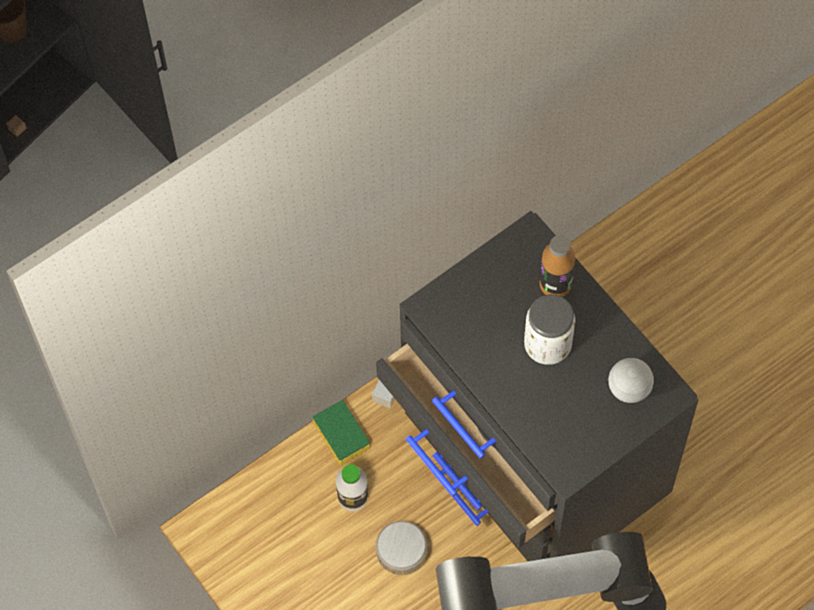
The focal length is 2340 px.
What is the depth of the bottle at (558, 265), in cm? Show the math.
True size ≈ 4.9 cm
Edge pixels: (541, 263), (573, 267)
Apparent size = √((573 − 541)² + (267 − 263)²) = 32 px
Distance = focal length × true size / apparent size = 2340 × 4.9 / 32 = 358.3 cm
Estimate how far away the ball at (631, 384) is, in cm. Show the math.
True size ≈ 6.5 cm
Edge pixels: (631, 358), (631, 402)
Apparent size = 402 − 358 = 44 px
Distance = focal length × true size / apparent size = 2340 × 6.5 / 44 = 345.7 cm
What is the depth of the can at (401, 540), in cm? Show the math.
True size ≈ 8.9 cm
Edge pixels: (401, 521), (401, 574)
Apparent size = 574 − 521 = 53 px
Distance = focal length × true size / apparent size = 2340 × 8.9 / 53 = 392.9 cm
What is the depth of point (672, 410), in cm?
350.3
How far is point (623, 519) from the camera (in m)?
3.82
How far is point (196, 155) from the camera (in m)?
3.56
